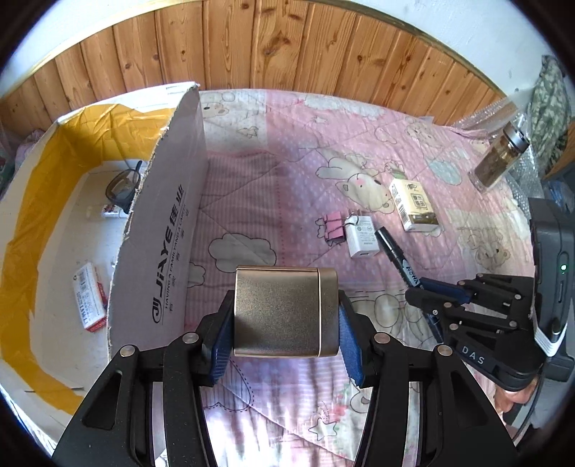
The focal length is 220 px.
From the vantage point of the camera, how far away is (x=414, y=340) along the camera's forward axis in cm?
19.4

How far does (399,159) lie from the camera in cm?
32.6

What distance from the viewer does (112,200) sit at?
0.21 metres

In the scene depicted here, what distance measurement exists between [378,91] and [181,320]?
55.1cm

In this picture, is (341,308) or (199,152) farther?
(199,152)

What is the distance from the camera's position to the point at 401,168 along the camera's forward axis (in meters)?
0.32

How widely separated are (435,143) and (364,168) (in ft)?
0.88

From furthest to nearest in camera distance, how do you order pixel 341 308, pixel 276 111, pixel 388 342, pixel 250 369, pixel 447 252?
pixel 276 111, pixel 447 252, pixel 250 369, pixel 341 308, pixel 388 342

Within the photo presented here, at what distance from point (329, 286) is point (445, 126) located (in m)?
0.66

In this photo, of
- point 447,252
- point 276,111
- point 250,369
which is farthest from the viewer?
point 276,111

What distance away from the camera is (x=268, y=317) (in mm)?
100

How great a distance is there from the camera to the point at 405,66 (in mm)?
317

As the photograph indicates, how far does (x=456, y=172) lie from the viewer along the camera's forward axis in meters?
0.35

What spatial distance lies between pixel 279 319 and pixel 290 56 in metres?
0.44

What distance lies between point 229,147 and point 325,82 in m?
0.27

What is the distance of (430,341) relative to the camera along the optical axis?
19.3cm

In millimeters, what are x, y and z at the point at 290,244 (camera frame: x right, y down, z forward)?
(6, 6, 230)

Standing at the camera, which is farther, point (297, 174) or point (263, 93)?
point (263, 93)

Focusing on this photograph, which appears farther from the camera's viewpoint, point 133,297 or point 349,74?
point 349,74

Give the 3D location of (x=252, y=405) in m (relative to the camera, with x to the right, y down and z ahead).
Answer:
(-0.028, 0.146, 0.153)

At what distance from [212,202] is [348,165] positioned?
7.56 inches

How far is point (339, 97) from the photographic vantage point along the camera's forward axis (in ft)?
1.34

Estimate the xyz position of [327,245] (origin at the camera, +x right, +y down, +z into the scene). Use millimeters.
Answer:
(47, 7, 236)
